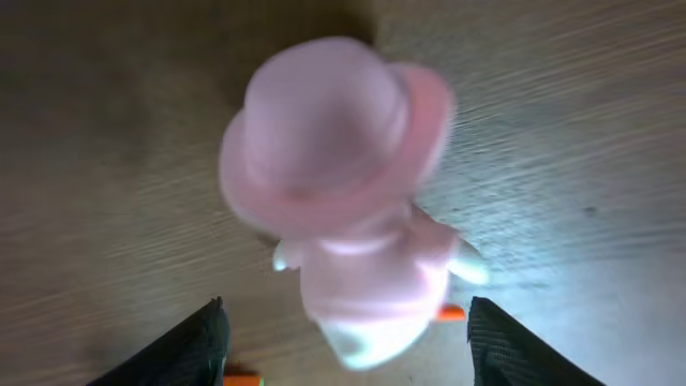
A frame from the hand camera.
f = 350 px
> Before grasping the pink hat, what lateral and vertical alignment move is needed (cm)? Answer in JSON. Count right and up as positive.
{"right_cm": -0.1, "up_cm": 4.3}
> Compute the distance along the gripper's forward axis from the finger tips to the pink hat. Give it in cm. Answer in JSON.
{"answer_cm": 3.3}
